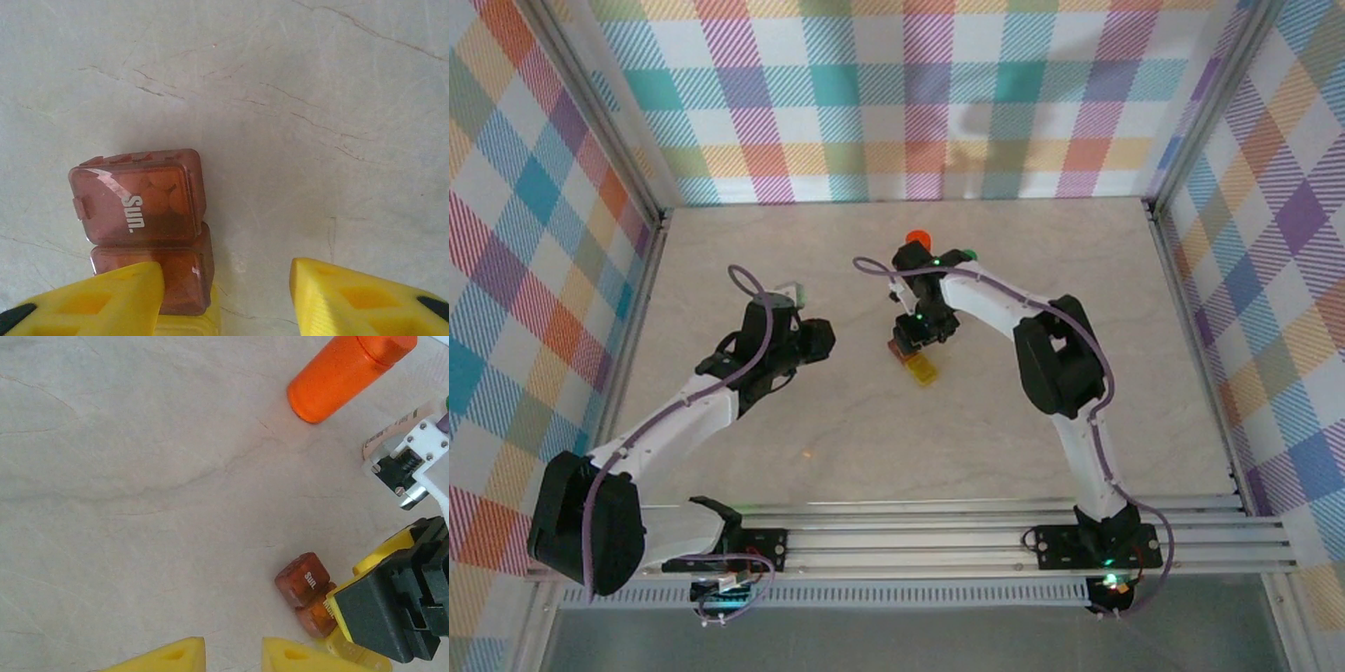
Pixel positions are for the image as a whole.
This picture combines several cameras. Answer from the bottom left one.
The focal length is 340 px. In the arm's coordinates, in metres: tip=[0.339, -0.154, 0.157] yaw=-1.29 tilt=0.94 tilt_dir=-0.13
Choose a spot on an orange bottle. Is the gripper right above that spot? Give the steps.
Orange bottle: pixel (349, 365)
Where the gripper would land: (123, 658)
Offset right in the picture ≈ 0.140 m
Offset up in the picture ≈ 0.224 m
Picture right, in the arm's axes = (cos(yaw), sin(yaw)) = (cos(-1.29), sin(-1.29)) = (0.277, -0.961)
Picture up, in the arm's axes = (-sin(yaw), cos(yaw)) = (0.961, 0.277)
Move = offset right * picture right + offset up * picture up = 0.140 * (0.277, -0.961) + 0.224 * (0.961, 0.277) = (0.254, -0.072) m
New position = tip + move = (0.339, -0.154) + (0.254, -0.072) = (0.593, -0.226) m
Length of the move = sqrt(0.254^2 + (-0.072)^2) = 0.264 m
Lined up (within 0.02 m)? 0.264 >= 0.02, so no
